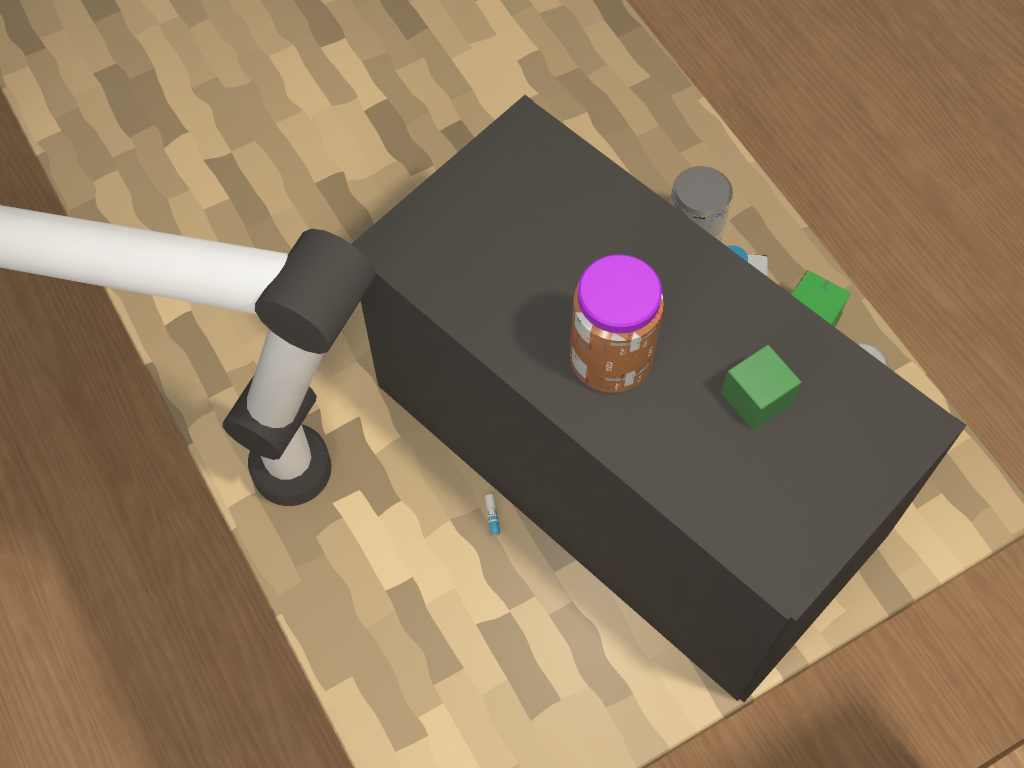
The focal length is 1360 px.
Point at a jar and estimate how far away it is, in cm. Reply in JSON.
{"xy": [615, 323], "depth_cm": 109.1}
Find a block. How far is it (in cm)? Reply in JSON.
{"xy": [760, 387], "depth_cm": 115.1}
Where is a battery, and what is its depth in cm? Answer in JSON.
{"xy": [492, 515], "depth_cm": 143.8}
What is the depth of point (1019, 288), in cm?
248.4
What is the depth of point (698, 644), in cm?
132.4
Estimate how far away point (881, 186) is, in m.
2.58
